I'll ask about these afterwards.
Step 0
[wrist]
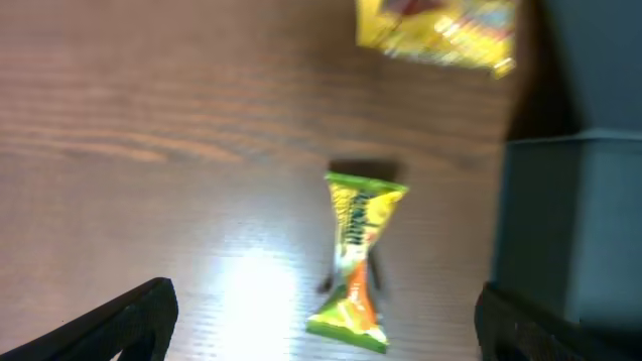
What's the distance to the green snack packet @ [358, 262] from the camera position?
Approx. 21.2 centimeters.
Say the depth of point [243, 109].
Approx. 24.8 centimeters.
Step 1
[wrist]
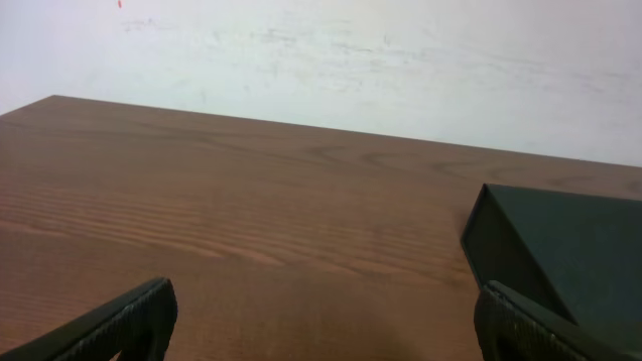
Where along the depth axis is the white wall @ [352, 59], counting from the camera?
Approx. 57.6 centimeters.
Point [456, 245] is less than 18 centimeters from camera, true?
No.
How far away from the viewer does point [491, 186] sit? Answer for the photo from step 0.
Approx. 25.1 centimeters.
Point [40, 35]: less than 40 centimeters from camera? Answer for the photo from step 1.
No.
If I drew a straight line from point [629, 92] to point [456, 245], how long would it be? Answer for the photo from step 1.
Approx. 47.5 centimeters.
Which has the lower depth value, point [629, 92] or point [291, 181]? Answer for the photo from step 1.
Point [291, 181].
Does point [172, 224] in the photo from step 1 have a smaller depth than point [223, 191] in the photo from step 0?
No.
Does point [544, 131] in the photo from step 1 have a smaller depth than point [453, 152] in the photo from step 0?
No.
